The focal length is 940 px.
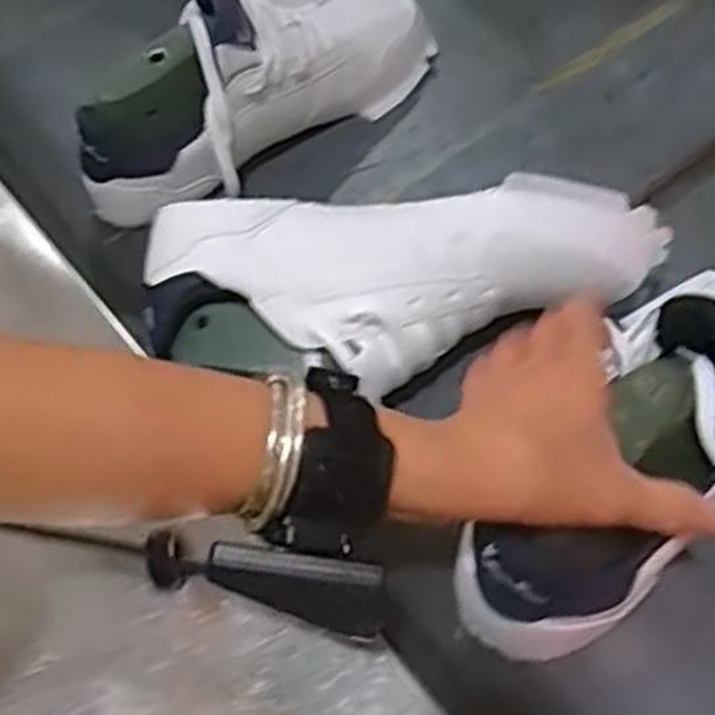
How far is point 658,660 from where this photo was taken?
0.495 m

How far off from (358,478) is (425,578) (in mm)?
163

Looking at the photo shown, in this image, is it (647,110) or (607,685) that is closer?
(607,685)

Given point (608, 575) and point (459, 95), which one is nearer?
point (608, 575)

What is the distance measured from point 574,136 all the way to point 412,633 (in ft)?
1.276

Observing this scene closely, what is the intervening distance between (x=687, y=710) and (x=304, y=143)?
0.434m

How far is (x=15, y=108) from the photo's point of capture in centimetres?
74.7

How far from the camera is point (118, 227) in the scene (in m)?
0.647

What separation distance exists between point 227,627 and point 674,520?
0.694ft

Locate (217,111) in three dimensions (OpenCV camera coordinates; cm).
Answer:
(-9.2, -16.1, 60.3)

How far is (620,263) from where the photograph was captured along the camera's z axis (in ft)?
1.774

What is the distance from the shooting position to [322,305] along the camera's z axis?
519 millimetres

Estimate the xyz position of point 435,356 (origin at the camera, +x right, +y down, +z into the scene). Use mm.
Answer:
(43, -1, 540)

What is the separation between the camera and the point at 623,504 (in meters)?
0.398

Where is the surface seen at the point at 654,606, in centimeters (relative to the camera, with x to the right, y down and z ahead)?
(15.0, 12.5, 50.6)

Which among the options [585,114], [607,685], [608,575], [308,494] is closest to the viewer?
[308,494]

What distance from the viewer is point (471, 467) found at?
37.1 centimetres

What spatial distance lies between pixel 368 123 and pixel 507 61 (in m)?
0.126

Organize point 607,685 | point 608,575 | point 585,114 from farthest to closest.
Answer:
point 585,114 → point 607,685 → point 608,575

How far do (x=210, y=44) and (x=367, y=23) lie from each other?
0.444 feet

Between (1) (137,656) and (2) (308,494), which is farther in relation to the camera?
(1) (137,656)

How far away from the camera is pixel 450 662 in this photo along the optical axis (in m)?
0.494

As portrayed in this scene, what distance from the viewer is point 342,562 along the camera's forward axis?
37.4 centimetres
